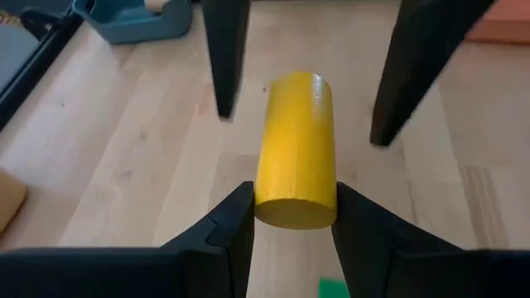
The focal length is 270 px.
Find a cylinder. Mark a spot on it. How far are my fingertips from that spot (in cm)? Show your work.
Where the fingertips would meet: pixel (292, 198), depth ≈ 11.0 cm
Cylinder: pixel (296, 149), depth ≈ 8.9 cm
Forward = object depth − fingertip depth = 8.9 − 11.0 = -2.1 cm
Right of the fingertips ≈ -0.1 cm
Down from the fingertips ≈ -2.0 cm
Distance = √(forward² + right² + down²) = √((-2.1)² + (-0.1)² + (-2.0)²) = 2.9 cm
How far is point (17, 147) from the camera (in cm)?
32.5
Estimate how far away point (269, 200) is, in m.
0.082
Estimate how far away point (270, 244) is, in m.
0.236
